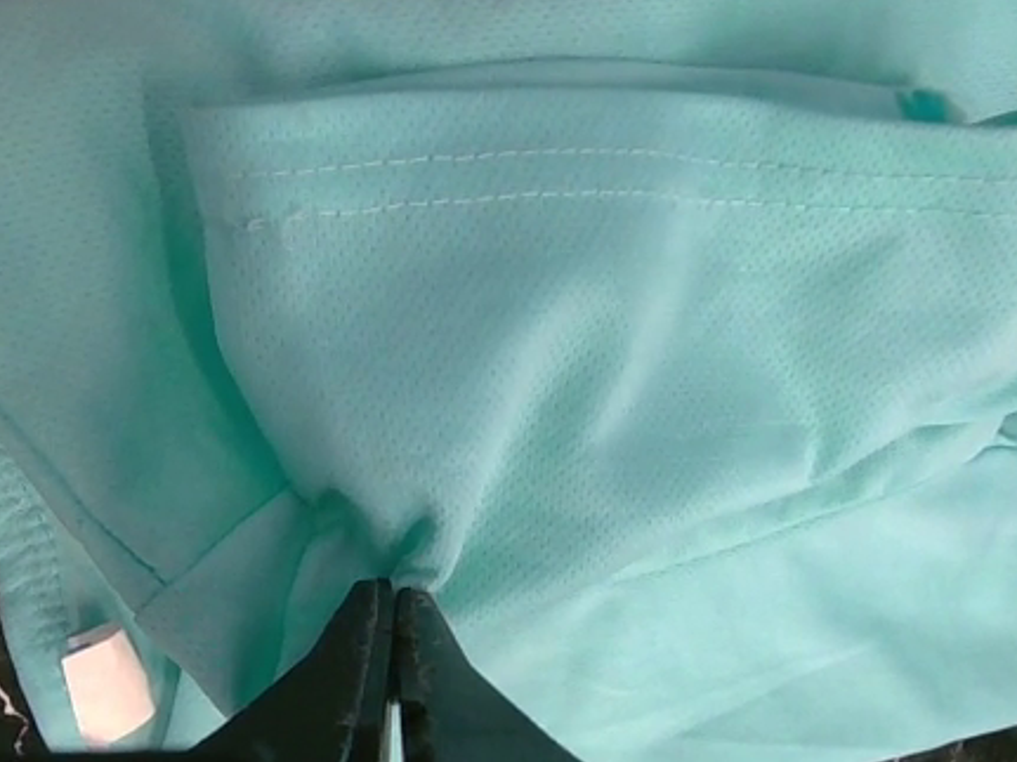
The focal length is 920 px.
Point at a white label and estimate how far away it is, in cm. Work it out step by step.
Position in the image: (105, 668)
Edge pixels: (72, 696), (145, 675)
Span in pixels = √((145 - 72)² + (696 - 675)²) = 76 px
Real span ≈ 1.5 cm
Depth = focal length · real span / span in pixels = 920 · 1.5 / 76 = 18.2 cm
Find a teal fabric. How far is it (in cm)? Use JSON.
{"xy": [671, 300], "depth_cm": 15.0}
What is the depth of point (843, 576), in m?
0.233
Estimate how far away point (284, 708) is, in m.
0.091
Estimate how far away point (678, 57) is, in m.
0.148
